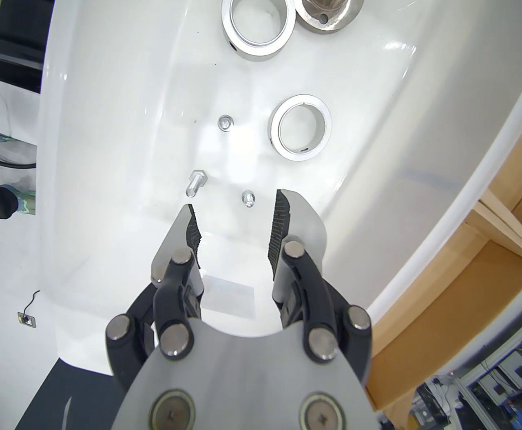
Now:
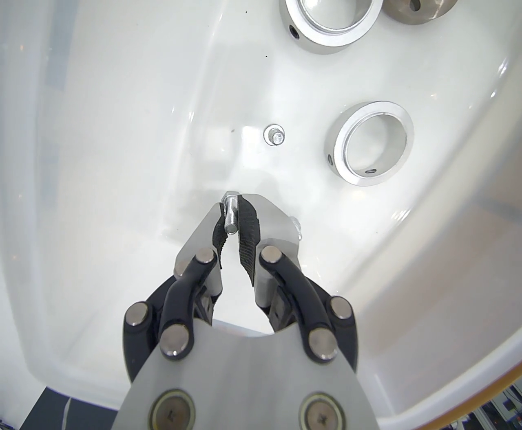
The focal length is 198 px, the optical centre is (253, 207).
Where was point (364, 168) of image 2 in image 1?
[298, 148]
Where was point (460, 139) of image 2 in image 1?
[376, 122]
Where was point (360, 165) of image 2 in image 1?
[294, 145]
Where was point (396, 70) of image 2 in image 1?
[316, 70]
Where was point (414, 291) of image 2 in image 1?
[350, 247]
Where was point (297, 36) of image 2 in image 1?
[235, 50]
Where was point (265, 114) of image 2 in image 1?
[217, 108]
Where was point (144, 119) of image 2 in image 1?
[123, 112]
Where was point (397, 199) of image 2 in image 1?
[331, 173]
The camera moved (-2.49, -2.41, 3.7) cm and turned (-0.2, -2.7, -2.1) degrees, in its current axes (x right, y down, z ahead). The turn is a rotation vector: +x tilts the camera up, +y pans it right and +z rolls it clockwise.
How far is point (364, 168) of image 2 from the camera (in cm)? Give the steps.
Same point in image 1: (298, 148)
Lens distortion: small
With the camera's turn undone = (298, 148) rotated by (0.2, 2.7, 2.1) degrees = (310, 148)
Disparity in x = 310 - 364 = -54 px
Pixels from centre = 310 - 253 = 57 px
Depth = (focal length · move right - pixels from centre · move ahead) / disparity = (198 · (-2.49) - 57 · 3.7) / (-54) = (-493.02 - 210.9) / (-54) = -703.92 / (-54) = 13.0 cm
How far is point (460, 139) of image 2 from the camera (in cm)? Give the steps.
Same point in image 1: (376, 122)
Lens distortion: too large to triangulate
Estimated depth ≈ 12.5 cm
